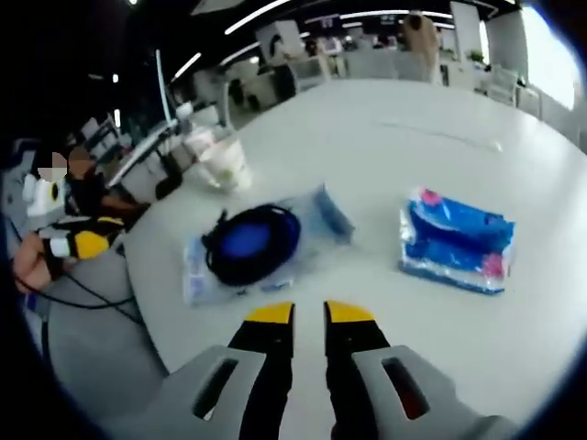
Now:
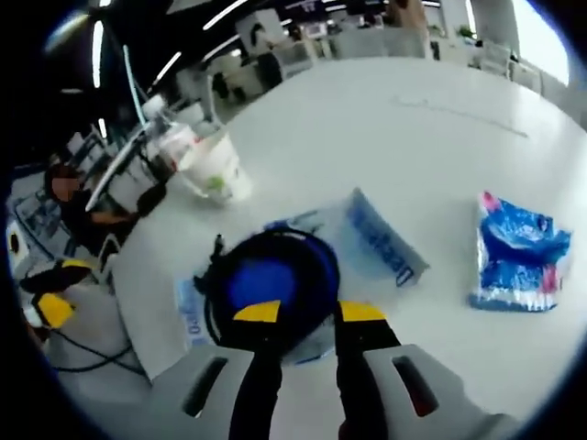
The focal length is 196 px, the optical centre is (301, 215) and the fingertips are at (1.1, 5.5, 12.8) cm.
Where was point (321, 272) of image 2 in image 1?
[287, 233]
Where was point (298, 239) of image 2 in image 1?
[278, 213]
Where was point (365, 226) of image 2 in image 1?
[321, 206]
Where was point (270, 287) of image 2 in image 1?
[252, 241]
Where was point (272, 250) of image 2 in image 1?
[259, 219]
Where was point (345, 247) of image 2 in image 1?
[307, 220]
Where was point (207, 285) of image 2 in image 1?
[210, 241]
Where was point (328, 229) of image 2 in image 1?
[299, 208]
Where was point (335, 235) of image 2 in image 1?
[303, 211]
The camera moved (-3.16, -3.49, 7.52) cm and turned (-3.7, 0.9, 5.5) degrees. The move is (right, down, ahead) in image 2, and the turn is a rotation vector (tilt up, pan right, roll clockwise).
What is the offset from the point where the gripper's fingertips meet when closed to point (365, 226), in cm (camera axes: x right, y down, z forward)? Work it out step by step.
Match in image 1: (321, 206)
Lens distortion: small
Corrected for the turn = (321, 206) rotated by (3.7, -0.9, -5.5) degrees = (316, 192)
Disparity in x = 316 − 365 = -49 px
Pixels from centre = 316 − 301 = 15 px
Depth = (focal length × move right − pixels from centre × move ahead) / disparity = (196 × (-3.16) − 15 × 7.52) / (-49) = (-619.36 − 112.8) / (-49) = -732.16 / (-49) = 14.9 cm
Right of the camera = (x − centre x) × depth / focal length = (365 − 301) × 14.9 / 196 = 4.9 cm
Down from the camera = (y − centre y) × depth / focal length = (226 − 215) × 14.9 / 196 = 0.8 cm
From the fingertips = (right, down, depth) − fingertips = (4.9, 0.8, 14.9) − (1.1, 5.5, 12.8) = (3.8, -4.7, 2.1) cm
If I closed now, would that point be between the fingertips? no
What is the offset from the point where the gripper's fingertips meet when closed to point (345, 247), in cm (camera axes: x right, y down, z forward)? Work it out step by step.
Match in image 1: (307, 220)
Lens distortion: small
Corrected for the turn = (307, 220) rotated by (3.7, -0.9, -5.5) degrees = (304, 207)
Disparity in x = 304 − 345 = -41 px
Pixels from centre = 304 − 301 = 3 px
Depth = (focal length × move right − pixels from centre × move ahead) / disparity = (196 × (-3.16) − 3 × 7.52) / (-41) = (-619.36 − 22.56) / (-41) = -641.92 / (-41) = 15.7 cm
Right of the camera ≈ 3.6 cm
Down from the camera ≈ 2.7 cm
From the fingertips = (right, down, depth) − fingertips = (3.6, 2.7, 15.7) − (1.1, 5.5, 12.8) = (2.5, -2.8, 2.9) cm
If I closed now, would that point be between the fingertips? no
